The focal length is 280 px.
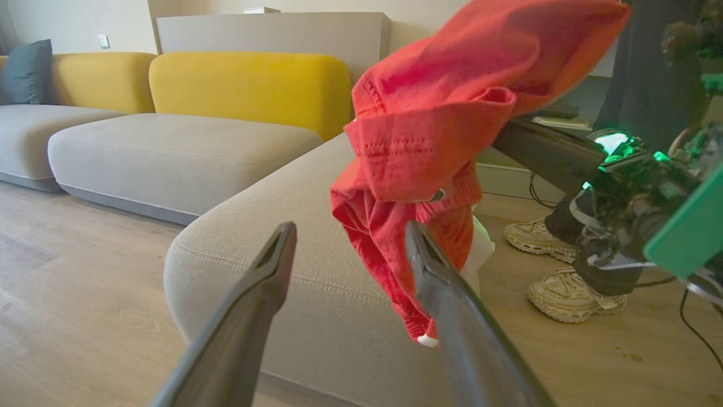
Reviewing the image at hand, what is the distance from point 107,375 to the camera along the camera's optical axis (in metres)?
0.585

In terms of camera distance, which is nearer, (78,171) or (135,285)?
(135,285)

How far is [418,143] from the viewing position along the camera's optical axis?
0.121 metres

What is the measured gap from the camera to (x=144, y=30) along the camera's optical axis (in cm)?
174.4

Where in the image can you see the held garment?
[435, 113]

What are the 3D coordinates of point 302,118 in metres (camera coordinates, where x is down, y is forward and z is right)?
(-0.361, 1.307, -0.267)

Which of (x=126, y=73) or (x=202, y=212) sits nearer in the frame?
(x=202, y=212)

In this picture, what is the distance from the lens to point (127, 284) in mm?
828

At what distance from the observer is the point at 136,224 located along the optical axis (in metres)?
1.110

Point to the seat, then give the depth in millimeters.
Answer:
[271, 191], 614 millimeters

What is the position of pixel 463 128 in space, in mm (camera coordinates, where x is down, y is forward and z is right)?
(-28, 115, 43)

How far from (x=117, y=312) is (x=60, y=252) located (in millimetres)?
452

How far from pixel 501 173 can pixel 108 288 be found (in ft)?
5.666

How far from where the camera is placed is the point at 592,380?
2.039 feet

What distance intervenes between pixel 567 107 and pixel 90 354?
1.996m

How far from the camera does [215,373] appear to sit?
0.181 ft

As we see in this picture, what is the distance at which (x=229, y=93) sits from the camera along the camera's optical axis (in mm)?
1388

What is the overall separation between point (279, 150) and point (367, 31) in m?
0.792

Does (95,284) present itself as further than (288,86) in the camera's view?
No
